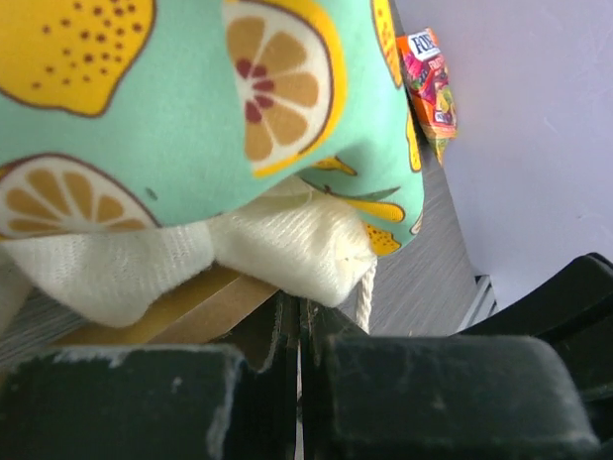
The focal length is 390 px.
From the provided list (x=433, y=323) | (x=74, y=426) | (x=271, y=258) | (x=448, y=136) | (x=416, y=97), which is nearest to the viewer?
(x=74, y=426)

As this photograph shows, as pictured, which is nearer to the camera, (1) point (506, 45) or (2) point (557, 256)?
(1) point (506, 45)

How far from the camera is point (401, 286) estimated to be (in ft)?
1.212

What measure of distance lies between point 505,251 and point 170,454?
0.613 m

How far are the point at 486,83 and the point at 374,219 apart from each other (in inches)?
20.12

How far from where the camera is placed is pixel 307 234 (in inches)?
3.47

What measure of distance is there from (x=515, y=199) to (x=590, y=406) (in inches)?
18.47

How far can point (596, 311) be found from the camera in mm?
127

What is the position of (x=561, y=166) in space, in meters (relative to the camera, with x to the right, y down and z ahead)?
(0.324, -0.081, 0.493)

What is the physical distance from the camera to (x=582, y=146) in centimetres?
47.4

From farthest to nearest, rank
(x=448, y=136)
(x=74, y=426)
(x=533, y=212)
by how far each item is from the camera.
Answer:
(x=533, y=212) → (x=448, y=136) → (x=74, y=426)

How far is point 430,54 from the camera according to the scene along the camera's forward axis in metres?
0.478

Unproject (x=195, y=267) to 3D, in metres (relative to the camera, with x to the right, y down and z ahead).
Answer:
(-0.025, 0.008, 0.087)

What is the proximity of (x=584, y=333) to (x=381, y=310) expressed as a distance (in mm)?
211

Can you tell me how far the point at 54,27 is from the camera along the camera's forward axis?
0.140 feet

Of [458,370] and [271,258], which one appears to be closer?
[458,370]

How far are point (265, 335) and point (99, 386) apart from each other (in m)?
0.054

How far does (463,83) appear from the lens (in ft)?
1.727

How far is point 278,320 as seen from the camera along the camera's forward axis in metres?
0.094

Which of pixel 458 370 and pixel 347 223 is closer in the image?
pixel 458 370

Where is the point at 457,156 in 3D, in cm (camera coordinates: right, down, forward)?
(21.5, -10.6, 55.7)

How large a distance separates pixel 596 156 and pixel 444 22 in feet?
0.842

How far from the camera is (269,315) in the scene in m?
0.098
